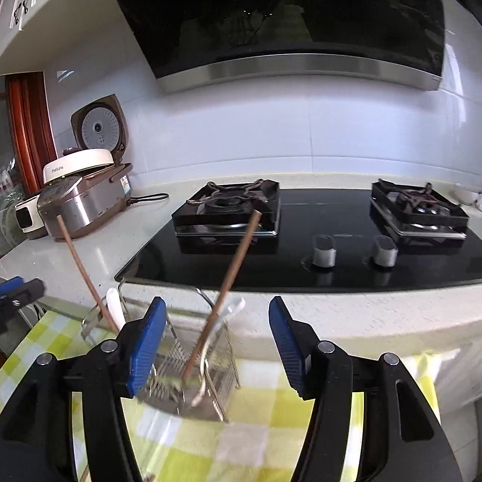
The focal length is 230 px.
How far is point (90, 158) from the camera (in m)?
0.576
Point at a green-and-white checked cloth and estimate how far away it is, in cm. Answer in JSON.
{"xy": [259, 404], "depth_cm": 24.6}
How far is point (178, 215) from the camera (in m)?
0.462
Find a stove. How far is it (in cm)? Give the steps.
Pixel: (220, 211)
Endpoints: (172, 214), (280, 208)
Size in pixels = sqrt((280 - 172)^2 + (214 - 208)^2) = 108 px
Actual size ≈ 21.5 cm
Distance from the camera = focal length * actual size / size in pixels = 230 * 21.5 / 108 = 45.8 cm
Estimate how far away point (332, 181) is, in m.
0.648
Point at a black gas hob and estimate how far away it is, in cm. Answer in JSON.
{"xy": [276, 264], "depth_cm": 34.7}
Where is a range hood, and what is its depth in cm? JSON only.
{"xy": [191, 59], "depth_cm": 48.3}
